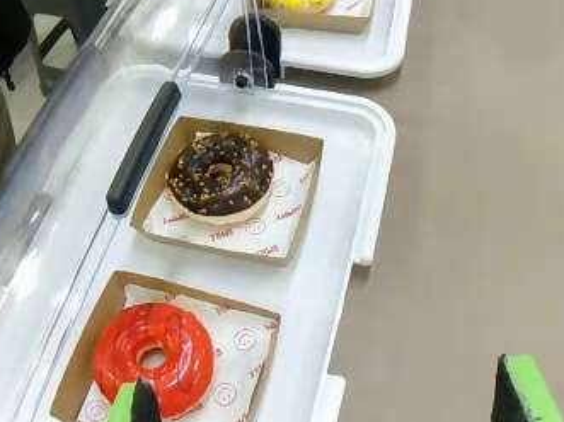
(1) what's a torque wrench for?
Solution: it tightens bolts or nuts to a set torque so they aren't too loose or too tight.
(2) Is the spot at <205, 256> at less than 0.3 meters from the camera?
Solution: no
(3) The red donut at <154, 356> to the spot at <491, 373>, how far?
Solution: 0.267 meters
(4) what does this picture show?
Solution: donuts in small cardboard trays sit on white trays with a clear cover beside them, seen from above.
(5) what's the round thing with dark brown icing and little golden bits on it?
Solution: a chocolate-iced donut
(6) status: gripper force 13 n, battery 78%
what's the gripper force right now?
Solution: 13 n
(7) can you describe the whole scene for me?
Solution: white trays with clear plastic covers sit on a plain brownish-grey surface, holding iced donuts in paper-lined cardboard trays. one donut is red, one is dark brown with golden bits, and something yellow is partly visible in another tray at the top. green and black gripper tips show at the bottom of the view.
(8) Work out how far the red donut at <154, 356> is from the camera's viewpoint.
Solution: 0.452 meters
